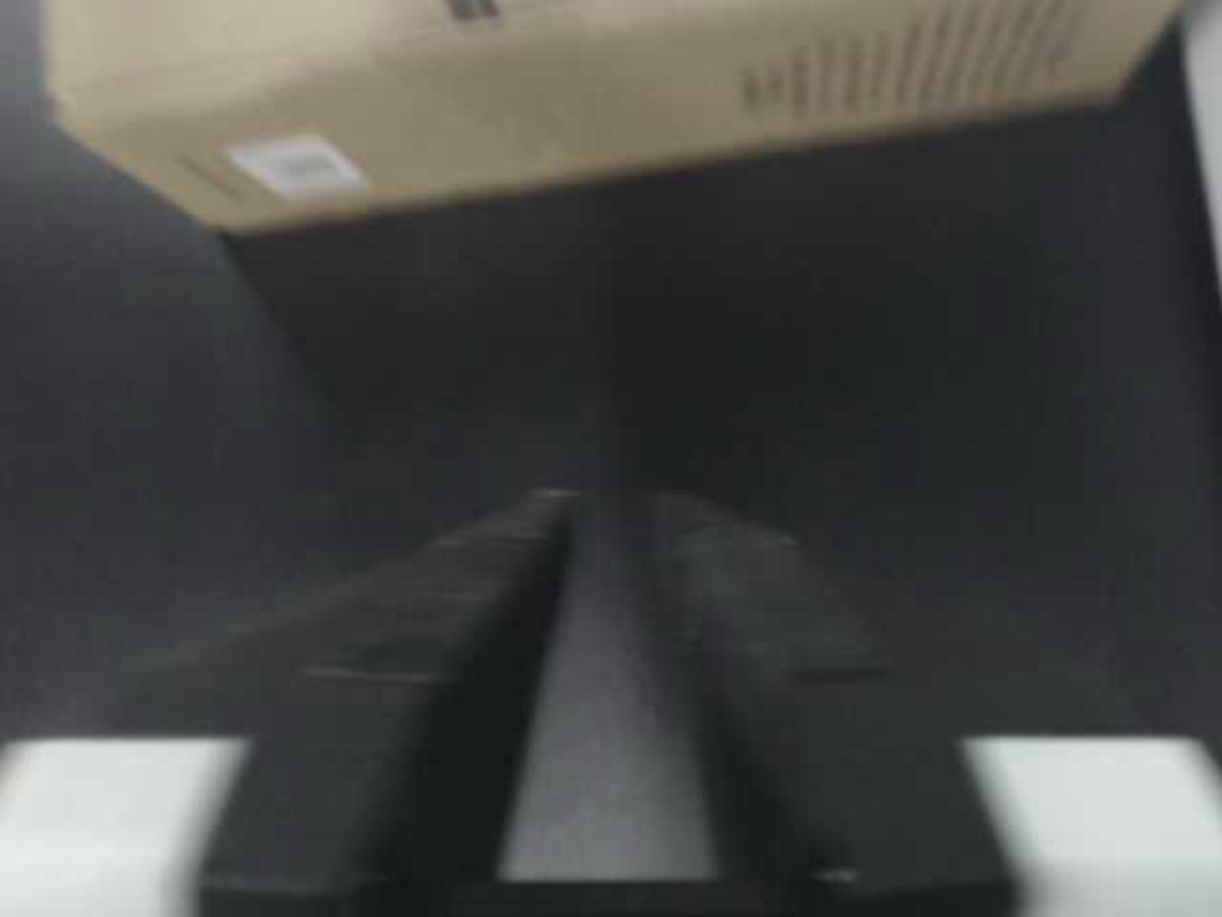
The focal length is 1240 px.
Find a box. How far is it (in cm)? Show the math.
Location: (270, 113)
Edge pixels: (56, 115), (997, 115)
Apparent size = 997 − 56 = 941 px
Real size ≈ 19.0 cm
Depth = focal length × real size ÷ apparent size = 1240 × 19.0 ÷ 941 = 25.0 cm
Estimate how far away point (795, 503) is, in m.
0.264
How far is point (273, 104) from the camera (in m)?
0.231
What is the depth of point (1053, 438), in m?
0.258
